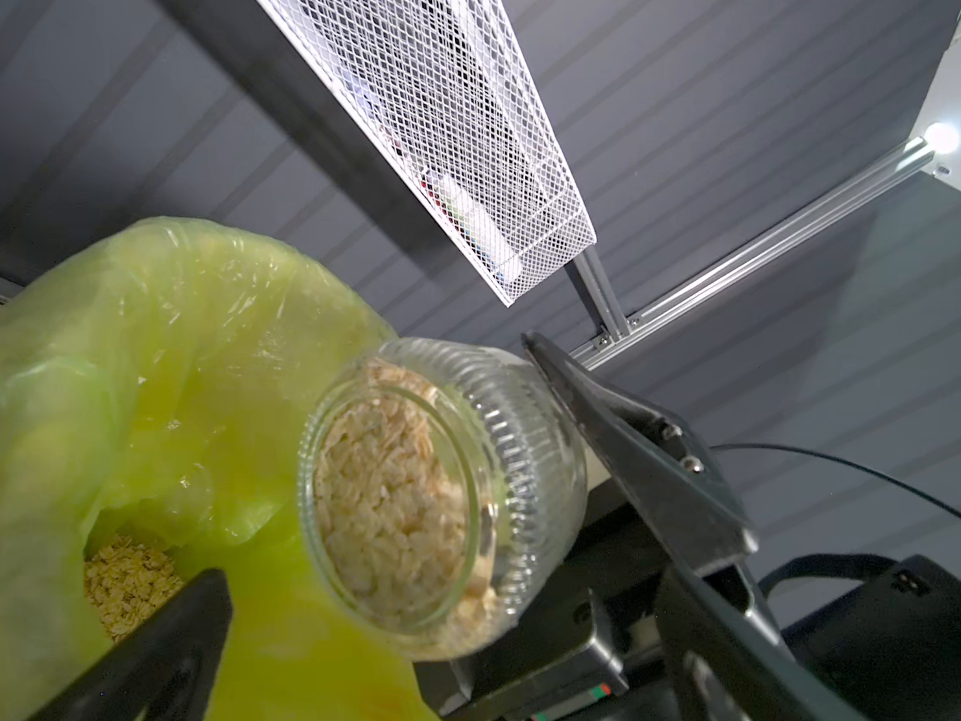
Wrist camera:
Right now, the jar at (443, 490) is 2 cm from the gripper tips.
